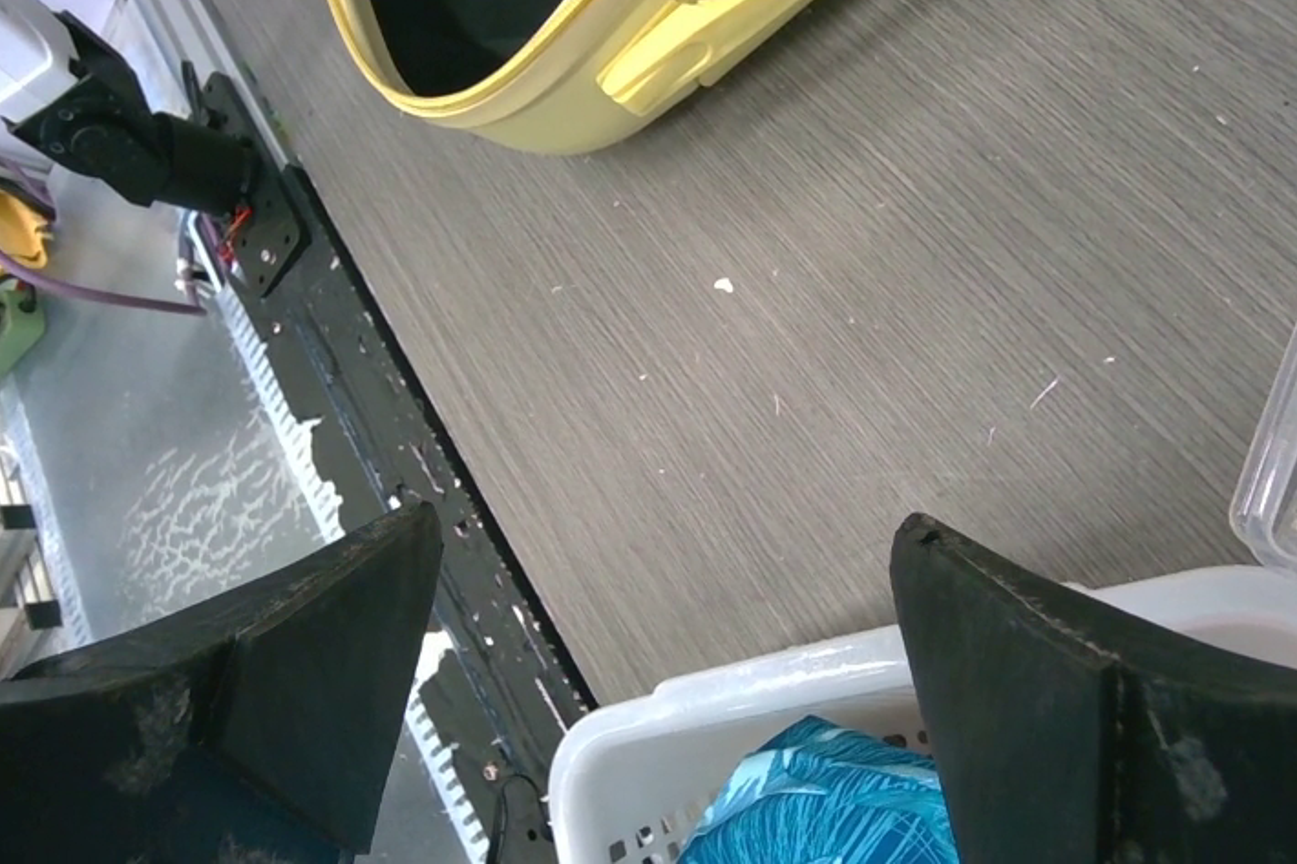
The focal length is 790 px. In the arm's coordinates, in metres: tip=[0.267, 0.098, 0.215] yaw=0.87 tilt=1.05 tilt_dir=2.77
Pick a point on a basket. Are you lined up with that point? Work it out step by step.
Basket: at (651, 753)
Spot straight below the gripper: (917, 515)
Error right in the image ~ -0.080 m
Error up in the image ~ -0.087 m
Image right, in the arm's axes = (cos(yaw), sin(yaw)) = (cos(0.87), sin(0.87)) = (0.645, 0.764)
Image up, in the arm's axes = (-sin(yaw), cos(yaw)) = (-0.764, 0.645)
Move = error right * image right + error up * image up = -0.080 * (0.645, 0.764) + (-0.087) * (-0.764, 0.645) = (0.015, -0.117) m
Goal = tip + move = (0.267, 0.098) + (0.015, -0.117) = (0.282, -0.019) m
Distance to move = sqrt(0.015**2 + (-0.117)**2) = 0.118 m
Lined up (within 0.02 m)? 0.118 >= 0.02, so no
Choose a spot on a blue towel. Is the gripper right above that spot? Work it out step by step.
Blue towel: at (830, 799)
Spot straight below the gripper: (917, 515)
Error right in the image ~ -0.005 m
Error up in the image ~ -0.084 m
Image right, in the arm's axes = (cos(yaw), sin(yaw)) = (cos(0.87), sin(0.87)) = (0.645, 0.764)
Image up, in the arm's axes = (-sin(yaw), cos(yaw)) = (-0.764, 0.645)
Move = error right * image right + error up * image up = -0.005 * (0.645, 0.764) + (-0.084) * (-0.764, 0.645) = (0.061, -0.058) m
Goal = tip + move = (0.267, 0.098) + (0.061, -0.058) = (0.328, 0.040) m
Distance to move = sqrt(0.061**2 + (-0.058)**2) = 0.084 m
Lined up (within 0.02 m)? 0.084 >= 0.02, so no
